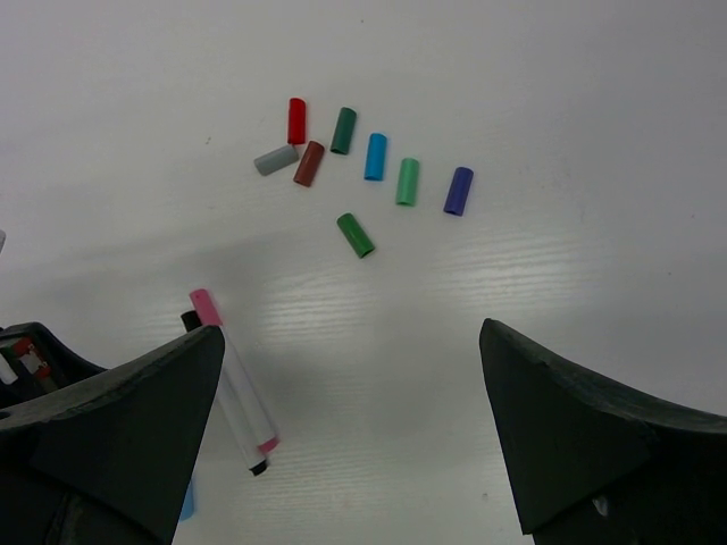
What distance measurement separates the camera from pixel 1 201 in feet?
1.17

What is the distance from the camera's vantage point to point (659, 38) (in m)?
0.29

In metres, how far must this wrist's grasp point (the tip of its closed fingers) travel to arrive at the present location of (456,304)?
0.16

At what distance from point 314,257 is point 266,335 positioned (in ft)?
0.21

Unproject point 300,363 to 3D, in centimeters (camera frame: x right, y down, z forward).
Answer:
(-4.5, 6.1, 30.8)

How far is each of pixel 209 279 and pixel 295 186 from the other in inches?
3.61

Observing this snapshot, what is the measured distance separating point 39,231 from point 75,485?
1.153 feet

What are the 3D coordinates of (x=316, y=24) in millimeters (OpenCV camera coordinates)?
(-36, -184, 325)

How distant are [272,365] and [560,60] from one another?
28.4 centimetres

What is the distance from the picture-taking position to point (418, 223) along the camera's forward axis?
0.30 meters

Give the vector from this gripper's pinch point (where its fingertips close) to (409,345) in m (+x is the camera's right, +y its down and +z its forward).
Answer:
(0.034, 0.027, 0.149)

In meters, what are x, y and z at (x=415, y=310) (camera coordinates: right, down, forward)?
(0.033, 0.023, 0.299)

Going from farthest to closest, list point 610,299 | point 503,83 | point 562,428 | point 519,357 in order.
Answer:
point 503,83 > point 610,299 > point 519,357 > point 562,428

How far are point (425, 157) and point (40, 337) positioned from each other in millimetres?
243

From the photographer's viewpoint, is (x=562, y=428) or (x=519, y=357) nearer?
(x=562, y=428)

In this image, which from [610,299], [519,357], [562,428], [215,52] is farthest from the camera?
[215,52]

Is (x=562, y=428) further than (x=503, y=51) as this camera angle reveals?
No

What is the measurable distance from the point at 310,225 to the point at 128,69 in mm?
196

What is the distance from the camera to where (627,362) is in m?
0.28

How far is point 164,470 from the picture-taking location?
0.349 feet

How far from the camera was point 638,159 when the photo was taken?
28.4 centimetres

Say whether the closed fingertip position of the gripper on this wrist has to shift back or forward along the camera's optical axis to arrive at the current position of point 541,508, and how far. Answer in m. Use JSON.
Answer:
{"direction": "back", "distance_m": 0.050}

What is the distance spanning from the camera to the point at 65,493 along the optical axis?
0.07 m

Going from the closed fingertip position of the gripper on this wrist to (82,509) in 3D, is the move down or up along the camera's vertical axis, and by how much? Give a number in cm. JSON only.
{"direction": "down", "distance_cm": 2.1}

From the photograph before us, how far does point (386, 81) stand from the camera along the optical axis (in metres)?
0.31

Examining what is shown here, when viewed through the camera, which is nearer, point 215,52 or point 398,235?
point 398,235

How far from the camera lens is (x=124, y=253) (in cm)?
33.6
